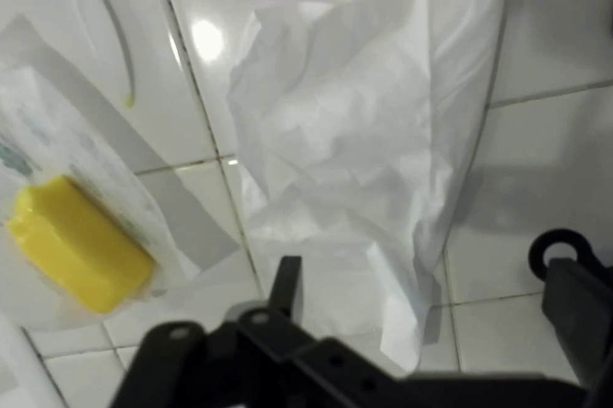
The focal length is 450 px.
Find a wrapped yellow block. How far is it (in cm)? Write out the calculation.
Location: (82, 244)
Opposite edges: (22, 191), (129, 298)
Apparent size = sqrt((129 - 22)**2 + (298 - 191)**2) = 151 px
True size ~ 7.7 cm
Depth = focal length * true size / apparent size = 450 * 7.7 / 151 = 22.9 cm
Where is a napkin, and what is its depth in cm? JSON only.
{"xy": [345, 141], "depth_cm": 22.6}
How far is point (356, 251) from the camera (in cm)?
26.1
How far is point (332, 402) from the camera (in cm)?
8.4
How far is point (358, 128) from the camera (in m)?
0.22
